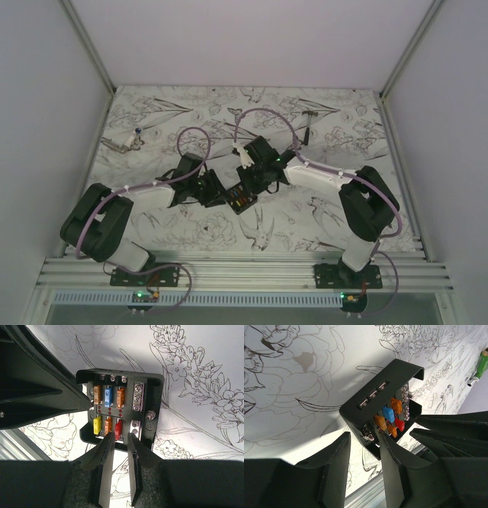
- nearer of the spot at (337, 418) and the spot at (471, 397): The spot at (337, 418).
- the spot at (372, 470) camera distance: 28.3 centimeters.
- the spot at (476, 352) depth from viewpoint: 36.9 centimeters.
